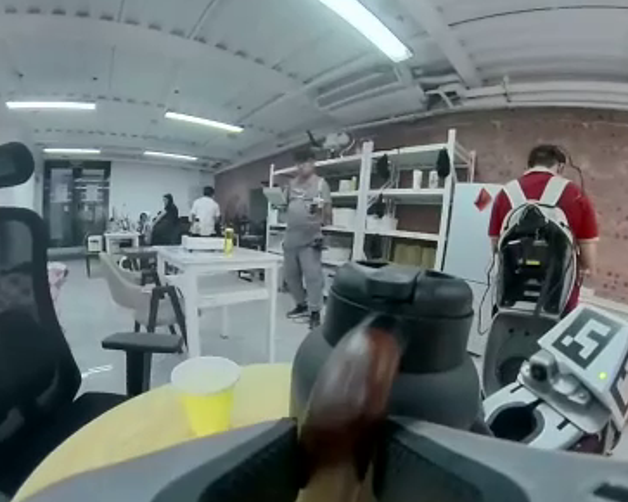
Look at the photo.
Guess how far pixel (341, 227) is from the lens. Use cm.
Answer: Depth: 323 cm.
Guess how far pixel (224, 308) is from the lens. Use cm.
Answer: Depth: 223 cm.
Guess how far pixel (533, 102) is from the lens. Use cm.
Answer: Depth: 197 cm.
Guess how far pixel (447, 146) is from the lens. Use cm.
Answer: Depth: 223 cm.
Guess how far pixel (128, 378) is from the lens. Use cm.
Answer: Depth: 66 cm.
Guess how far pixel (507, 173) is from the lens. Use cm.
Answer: Depth: 236 cm.
